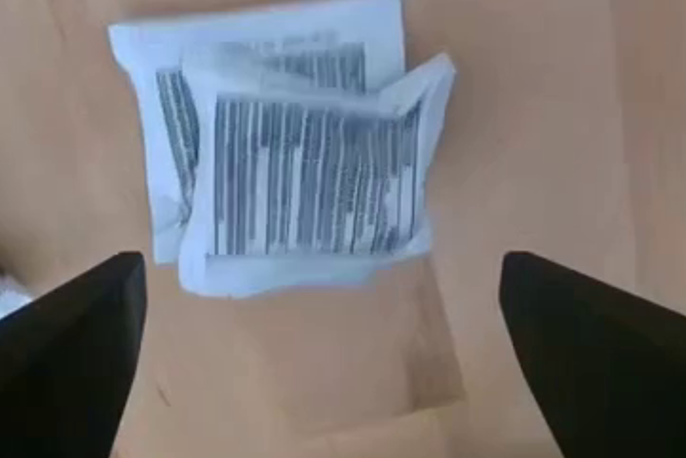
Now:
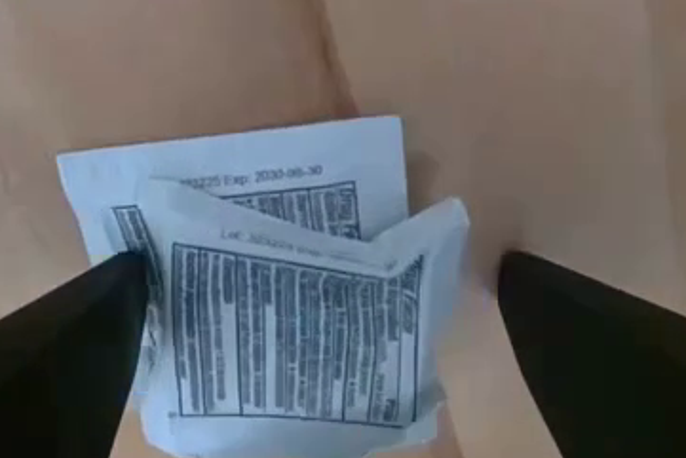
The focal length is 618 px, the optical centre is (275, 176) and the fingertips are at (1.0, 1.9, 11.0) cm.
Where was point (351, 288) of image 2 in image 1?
[365, 130]
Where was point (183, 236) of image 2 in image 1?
[225, 90]
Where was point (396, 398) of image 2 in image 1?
[397, 225]
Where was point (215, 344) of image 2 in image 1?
[250, 188]
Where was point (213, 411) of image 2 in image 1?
[244, 250]
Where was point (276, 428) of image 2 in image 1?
[295, 261]
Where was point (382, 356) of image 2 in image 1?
[387, 189]
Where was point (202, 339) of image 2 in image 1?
[239, 183]
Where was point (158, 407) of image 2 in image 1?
[196, 250]
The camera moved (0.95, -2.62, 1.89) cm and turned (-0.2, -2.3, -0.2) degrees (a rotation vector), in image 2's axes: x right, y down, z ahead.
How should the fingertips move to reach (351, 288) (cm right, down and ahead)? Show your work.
Match in image 1: (365, 130)
Lens distortion: small
Corrected for the turn = (365, 130) rotated by (0.2, 2.3, 0.2) degrees = (391, 128)
Disparity in y = 128 - 288 = -160 px
Pixels from centre = 128 - 176 = -48 px
Depth = (focal length * move down - pixels from centre * move ahead) / disparity = (618 * (-2.62) - (-48) * 1.89) / (-160) = (-1619.16 - (-90.72)) / (-160) = -1528.44 / (-160) = 9.6 cm
Right of the camera = (x - centre x) * depth / focal length = (351 - 275) * 9.6 / 618 = 1.2 cm
Down from the camera = (y - centre y) * depth / focal length = (288 - 176) * 9.6 / 618 = 1.7 cm
Offset = (right, down, depth) - fingertips = (1.2, 1.7, 9.6) - (1.0, 1.9, 11.0) = (0.2, -0.2, -1.4) cm
Would the fingertips close on that exact spot? yes
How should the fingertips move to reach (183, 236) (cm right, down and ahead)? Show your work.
Match in image 1: (225, 90)
Lens distortion: small
Corrected for the turn = (225, 90) rotated by (0.2, 2.3, 0.2) degrees = (250, 88)
Disparity in y = 88 - 236 = -148 px
Pixels from centre = 88 - 176 = -88 px
Depth = (focal length * move down - pixels from centre * move ahead) / disparity = (618 * (-2.62) - (-88) * 1.89) / (-148) = (-1619.16 - (-166.32)) / (-148) = -1452.84 / (-148) = 9.8 cm
Right of the camera = (x - centre x) * depth / focal length = (183 - 275) * 9.8 / 618 = -1.5 cm
Down from the camera = (y - centre y) * depth / focal length = (236 - 176) * 9.8 / 618 = 1.0 cm
Offset = (right, down, depth) - fingertips = (-1.5, 1.0, 9.8) - (1.0, 1.9, 11.0) = (-2.5, -0.9, -1.2) cm
Would the fingertips close on that exact spot? maybe
